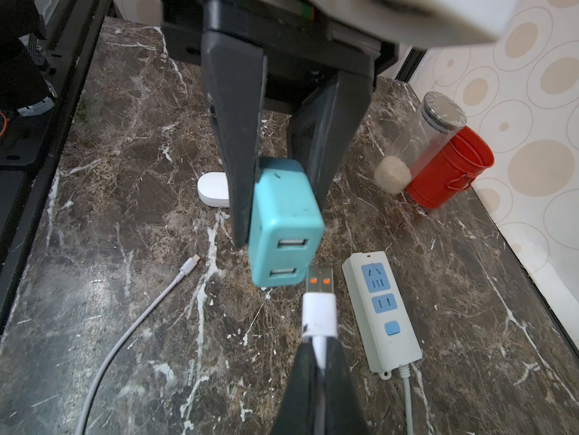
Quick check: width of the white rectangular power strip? 6 cm
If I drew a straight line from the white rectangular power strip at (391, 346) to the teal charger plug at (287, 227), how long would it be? 25 cm
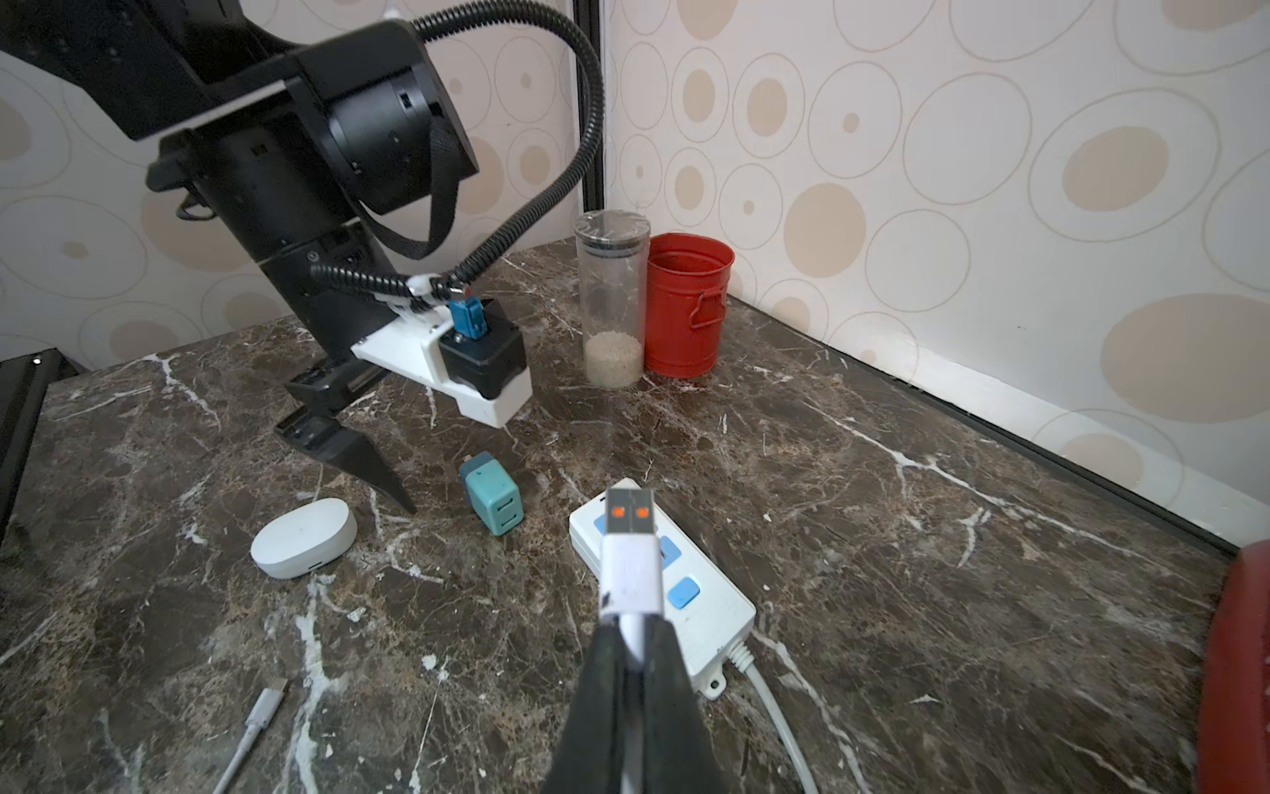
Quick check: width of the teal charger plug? 3 cm
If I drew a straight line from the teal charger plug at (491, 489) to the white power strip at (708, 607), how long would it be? 17 cm
